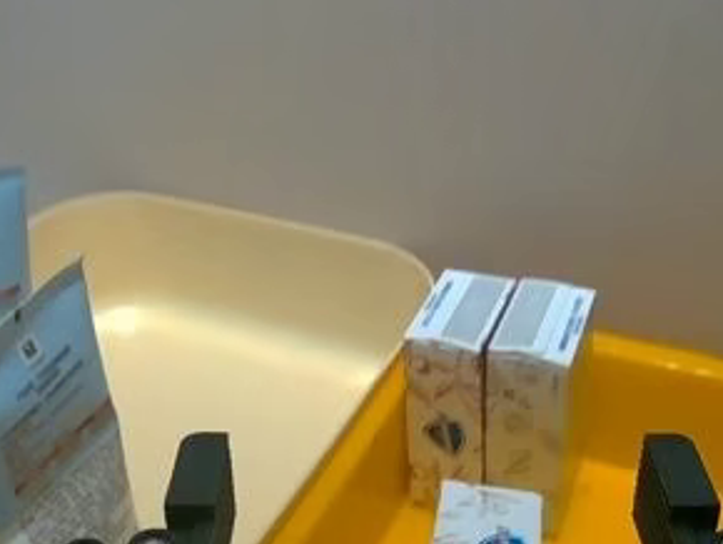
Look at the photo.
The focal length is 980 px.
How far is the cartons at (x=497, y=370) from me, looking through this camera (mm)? Roughly 411 mm
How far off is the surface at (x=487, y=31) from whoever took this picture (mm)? Roughly 452 mm
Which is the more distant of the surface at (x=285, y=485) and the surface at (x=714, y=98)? The surface at (x=285, y=485)
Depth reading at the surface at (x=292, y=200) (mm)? Roughly 554 mm
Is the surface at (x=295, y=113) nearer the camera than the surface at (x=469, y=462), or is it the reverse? The surface at (x=469, y=462)
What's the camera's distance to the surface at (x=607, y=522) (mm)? Roughly 460 mm
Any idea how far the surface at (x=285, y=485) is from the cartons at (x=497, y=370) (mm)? Roughly 139 mm
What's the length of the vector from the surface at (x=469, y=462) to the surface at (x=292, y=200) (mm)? Roughly 190 mm
